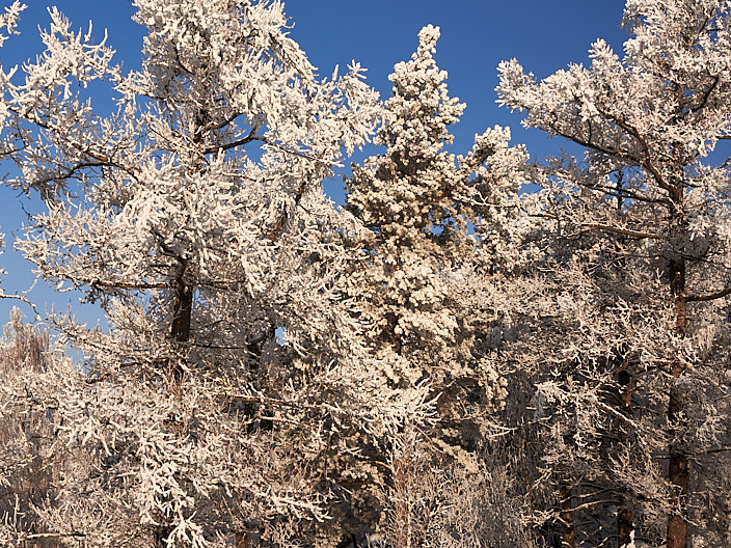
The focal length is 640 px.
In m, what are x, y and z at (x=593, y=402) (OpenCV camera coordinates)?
(3.79, 2.18, 11.55)

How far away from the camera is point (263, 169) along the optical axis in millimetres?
8670

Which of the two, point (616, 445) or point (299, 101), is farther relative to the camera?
point (616, 445)

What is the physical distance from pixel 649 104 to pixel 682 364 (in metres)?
4.39

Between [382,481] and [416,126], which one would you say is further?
[416,126]

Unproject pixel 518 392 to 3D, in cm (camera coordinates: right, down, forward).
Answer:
(393, 314, 1762)

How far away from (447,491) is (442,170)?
855 cm

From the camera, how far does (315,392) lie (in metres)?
8.58

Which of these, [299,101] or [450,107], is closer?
[299,101]

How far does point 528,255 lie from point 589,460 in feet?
18.3

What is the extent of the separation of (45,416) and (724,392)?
10.9 m

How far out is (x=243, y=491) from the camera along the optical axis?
8650mm

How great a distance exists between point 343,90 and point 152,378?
15.1 feet

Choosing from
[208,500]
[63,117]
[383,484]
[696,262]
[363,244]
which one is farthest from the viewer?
[363,244]

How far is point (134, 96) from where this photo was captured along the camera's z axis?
8.12m

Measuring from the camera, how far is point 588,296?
12.0 m

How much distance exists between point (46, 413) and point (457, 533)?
37.1 feet

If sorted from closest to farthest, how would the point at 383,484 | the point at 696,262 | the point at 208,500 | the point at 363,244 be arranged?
the point at 208,500 → the point at 696,262 → the point at 383,484 → the point at 363,244

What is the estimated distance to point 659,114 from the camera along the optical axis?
1071 cm

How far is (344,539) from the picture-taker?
19403mm

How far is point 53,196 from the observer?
8.25 m

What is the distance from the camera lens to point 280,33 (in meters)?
7.85

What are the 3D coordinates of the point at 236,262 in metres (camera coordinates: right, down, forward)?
(-1.67, -0.15, 8.00)
